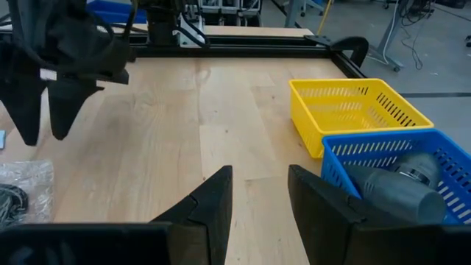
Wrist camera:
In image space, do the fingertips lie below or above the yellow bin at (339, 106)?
below
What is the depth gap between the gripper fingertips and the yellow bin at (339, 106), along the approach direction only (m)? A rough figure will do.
approx. 0.27m
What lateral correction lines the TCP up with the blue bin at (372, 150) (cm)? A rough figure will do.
right 15cm
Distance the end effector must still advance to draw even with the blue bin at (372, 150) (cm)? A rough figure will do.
approx. 15cm
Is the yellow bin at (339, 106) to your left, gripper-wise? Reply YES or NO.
NO
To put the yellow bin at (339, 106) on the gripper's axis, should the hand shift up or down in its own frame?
down
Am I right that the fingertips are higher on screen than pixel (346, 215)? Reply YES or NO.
YES
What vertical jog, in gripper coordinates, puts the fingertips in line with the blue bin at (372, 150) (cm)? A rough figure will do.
down 6cm
